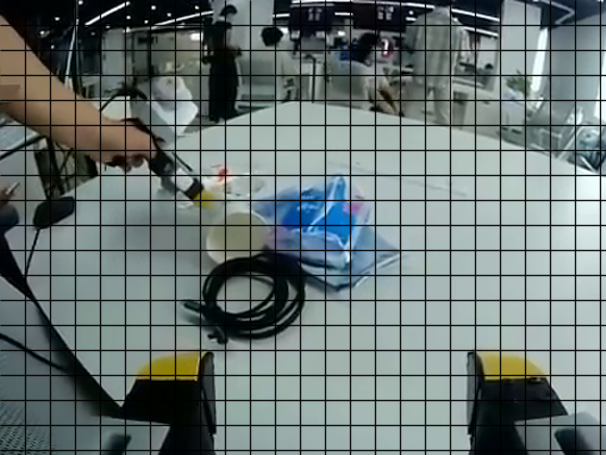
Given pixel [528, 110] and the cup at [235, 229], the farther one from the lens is pixel [528, 110].
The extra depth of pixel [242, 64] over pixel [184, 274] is 2506 mm.
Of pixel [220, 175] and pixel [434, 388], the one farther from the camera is pixel [220, 175].
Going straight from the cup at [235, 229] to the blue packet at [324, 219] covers 104 mm.
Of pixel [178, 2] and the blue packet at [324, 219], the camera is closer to the blue packet at [324, 219].
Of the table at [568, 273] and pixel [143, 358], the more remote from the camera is the table at [568, 273].
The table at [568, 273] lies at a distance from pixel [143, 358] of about 545 mm.
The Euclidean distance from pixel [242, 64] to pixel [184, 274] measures 3090 mm.
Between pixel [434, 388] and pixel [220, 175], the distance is 398 mm.
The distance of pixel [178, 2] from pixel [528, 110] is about 6328 mm.
